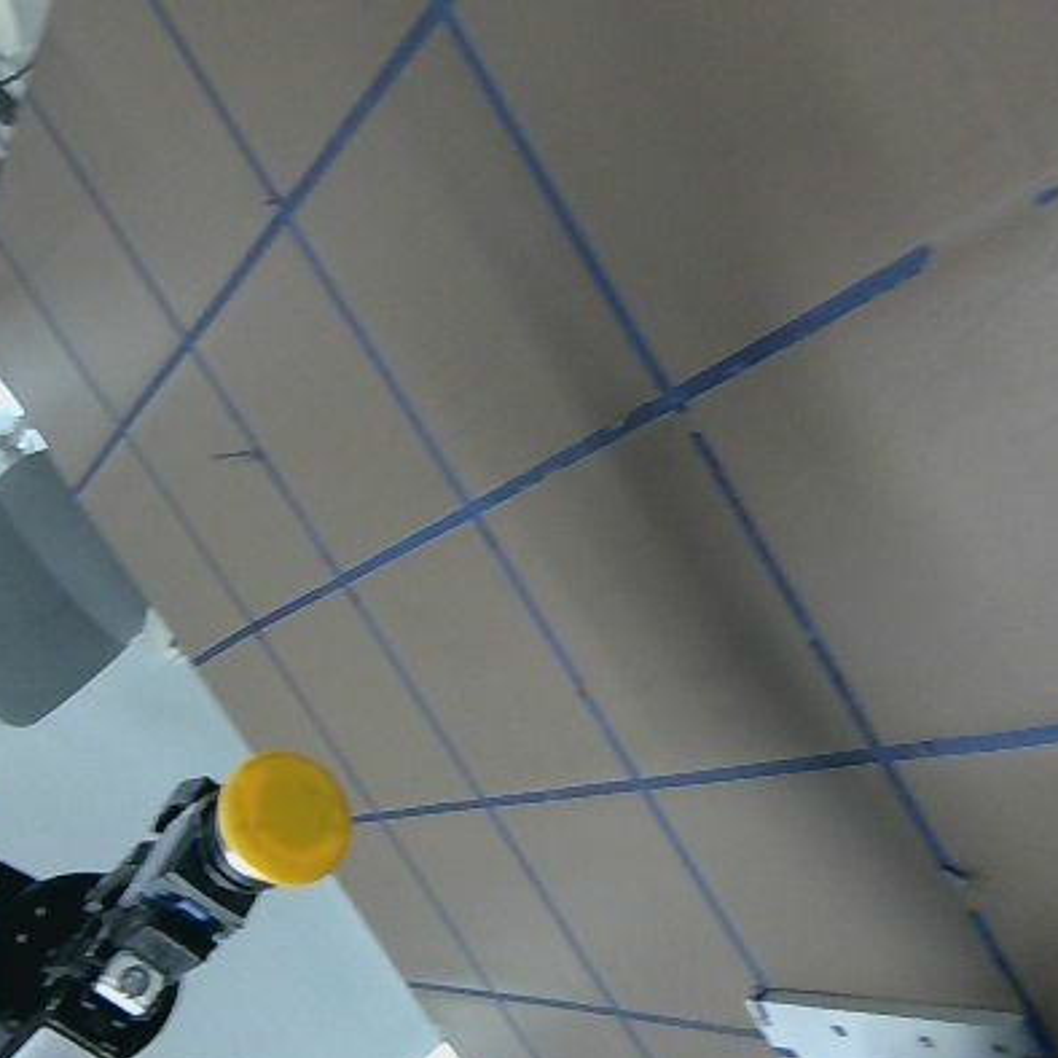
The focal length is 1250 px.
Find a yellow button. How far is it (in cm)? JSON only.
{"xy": [280, 804], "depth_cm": 47.0}
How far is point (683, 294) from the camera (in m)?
0.648
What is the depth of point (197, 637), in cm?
140.8
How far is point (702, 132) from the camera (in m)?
0.585
